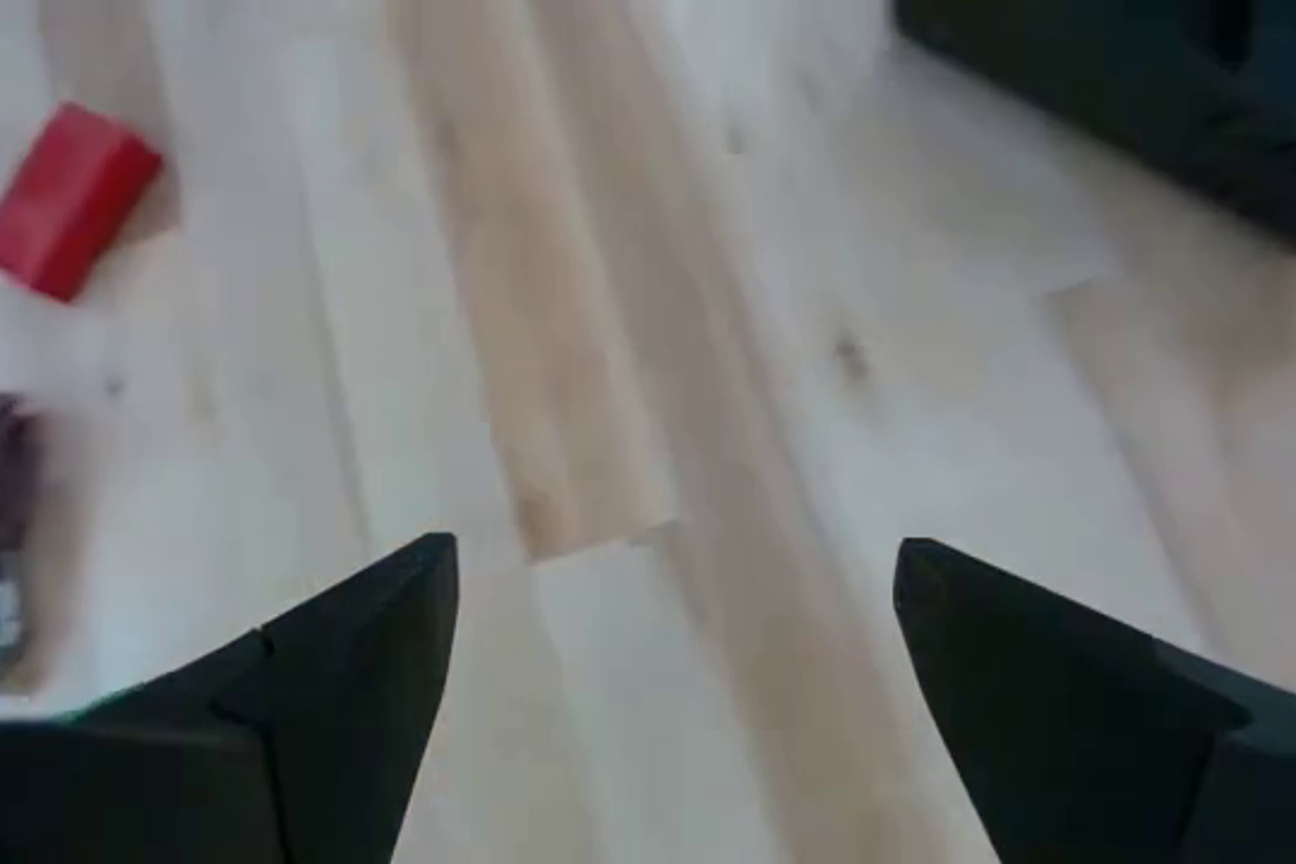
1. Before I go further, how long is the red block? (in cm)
6.0
